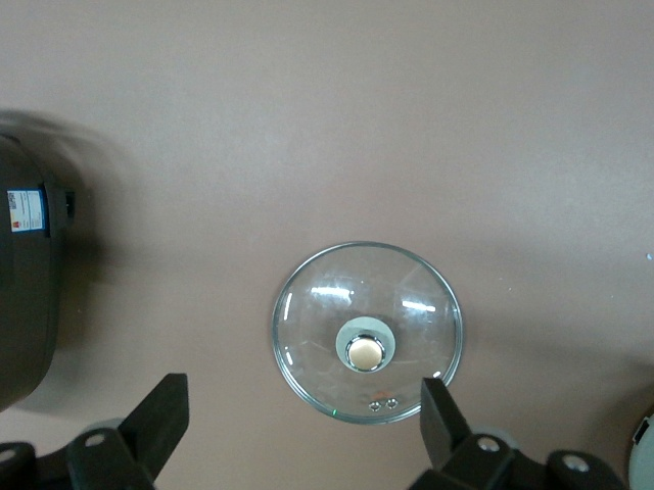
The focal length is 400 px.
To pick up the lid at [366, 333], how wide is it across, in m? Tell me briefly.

From the image, the width of the lid at [366, 333] is estimated at 0.241 metres.

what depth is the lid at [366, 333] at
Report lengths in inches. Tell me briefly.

From where the picture was taken, the lid at [366, 333] is about 17.9 inches away.

